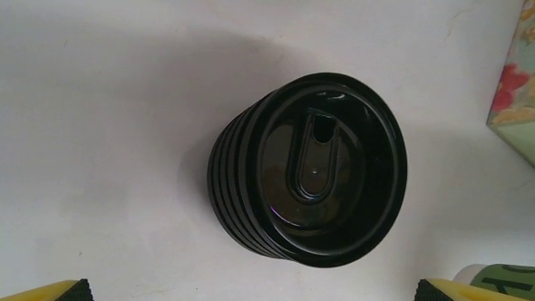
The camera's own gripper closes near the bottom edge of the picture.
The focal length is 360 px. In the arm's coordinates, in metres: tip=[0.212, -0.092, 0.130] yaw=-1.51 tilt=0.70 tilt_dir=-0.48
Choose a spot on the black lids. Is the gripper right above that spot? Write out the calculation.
Black lids: at (308, 169)
Where the gripper would land: (168, 254)
Gap right in the image ≈ 0.062 m
Gap up in the image ≈ 0.043 m
Image right, in the arm's axes = (cos(yaw), sin(yaw)) = (cos(-1.51), sin(-1.51)) = (0.061, -0.998)
Image up, in the arm's axes = (-sin(yaw), cos(yaw)) = (0.998, 0.061)
Move = gap right × image right + gap up × image up = 0.062 × (0.061, -0.998) + 0.043 × (0.998, 0.061) = (0.047, -0.059) m
New position = tip + move = (0.212, -0.092) + (0.047, -0.059) = (0.259, -0.151) m
Length of the move = √(0.047² + (-0.059)²) = 0.075 m
Lined up (within 0.02 m)? 0.075 ≥ 0.02, so no
